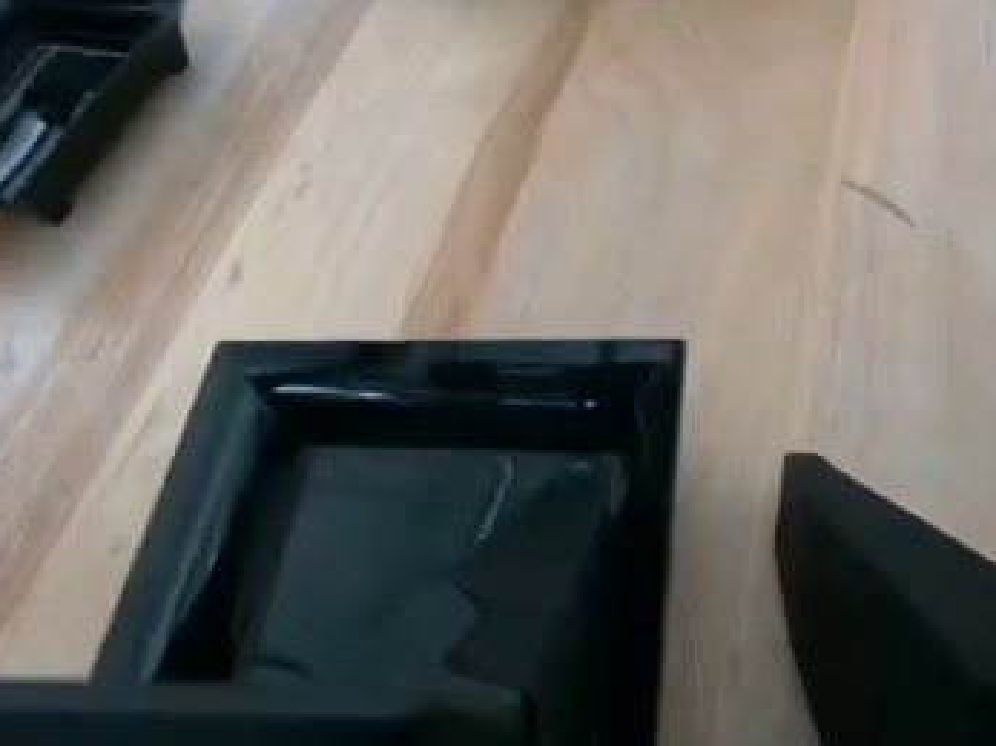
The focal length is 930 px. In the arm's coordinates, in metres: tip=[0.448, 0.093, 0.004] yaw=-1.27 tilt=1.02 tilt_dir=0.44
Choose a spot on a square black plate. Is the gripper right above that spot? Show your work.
Square black plate: at (400, 563)
Where the gripper would land: (682, 492)
Offset right in the picture ≈ -0.034 m
Offset up in the picture ≈ -0.007 m
Picture right, in the arm's axes = (cos(yaw), sin(yaw)) = (cos(-1.27), sin(-1.27)) = (0.296, -0.955)
Picture up, in the arm's axes = (-sin(yaw), cos(yaw)) = (0.955, 0.296)
Move = offset right · picture right + offset up · picture up = -0.034 · (0.296, -0.955) + (-0.007) · (0.955, 0.296) = (-0.017, 0.030) m
New position = tip + move = (0.448, 0.093) + (-0.017, 0.030) = (0.431, 0.123) m
Length of the move = √((-0.017)² + 0.030²) = 0.034 m
Lined up (within 0.02 m)? 0.034 ≥ 0.02, so no
